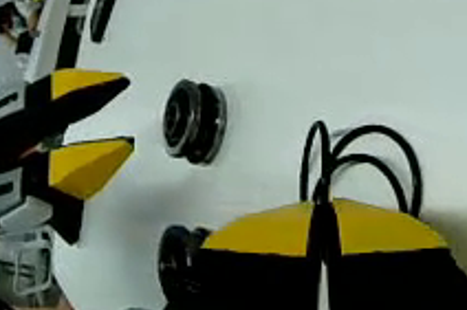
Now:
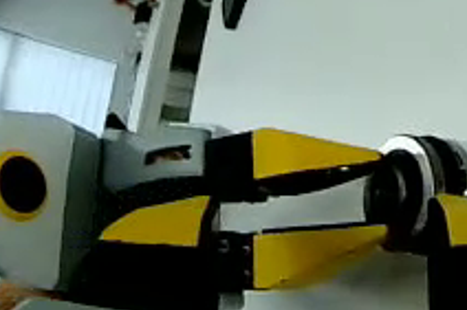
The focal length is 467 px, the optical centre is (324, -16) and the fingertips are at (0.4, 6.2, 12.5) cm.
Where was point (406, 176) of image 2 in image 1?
[180, 107]
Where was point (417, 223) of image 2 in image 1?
[182, 138]
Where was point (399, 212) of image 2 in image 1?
[175, 131]
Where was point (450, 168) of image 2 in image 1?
[208, 102]
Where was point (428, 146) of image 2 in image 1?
[196, 86]
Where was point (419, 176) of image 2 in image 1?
[187, 106]
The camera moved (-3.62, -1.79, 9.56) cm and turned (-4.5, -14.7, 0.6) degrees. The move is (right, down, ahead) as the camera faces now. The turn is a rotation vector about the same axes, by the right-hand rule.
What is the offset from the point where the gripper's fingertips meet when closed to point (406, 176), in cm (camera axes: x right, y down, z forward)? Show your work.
In image 1: (180, 107)
Lens distortion: noticeable, but triangulation still works here
With the camera's turn undone = (180, 107) rotated by (4.5, 14.7, -0.6) degrees = (307, 65)
Shift in y = 65 - 176 = -111 px
Pixels from centre = 65 - (-16) = 81 px
Depth = (focal length · move down - pixels from centre · move ahead) / shift = (467 · (-1.79) - 81 · 9.56) / (-111) = (-835.93 - 774.36) / (-111) = -1610.29 / (-111) = 14.5 cm
Right of the camera ≈ 2.7 cm
Down from the camera ≈ 6.5 cm
Offset = (right, down, depth) - fingertips = (2.7, 6.5, 14.5) - (0.4, 6.2, 12.5) = (2.3, 0.3, 2.0) cm
Between the fingers? no
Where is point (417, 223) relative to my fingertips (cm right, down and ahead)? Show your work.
In image 1: (182, 138)
Lens distortion: too large to triangulate
Depth by eye ≈ 13.1 cm
Right of the camera ≈ 2.9 cm
Down from the camera ≈ 7.5 cm
Offset = (right, down, depth) - fingertips = (2.9, 7.5, 13.1) - (0.4, 6.2, 12.5) = (2.5, 1.3, 0.6) cm
Between the fingers? maybe
